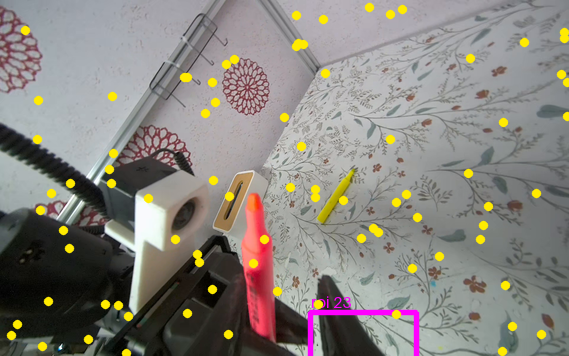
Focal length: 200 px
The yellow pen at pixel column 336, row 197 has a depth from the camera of 15.3 in.
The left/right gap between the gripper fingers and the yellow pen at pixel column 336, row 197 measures 4.2 in right.
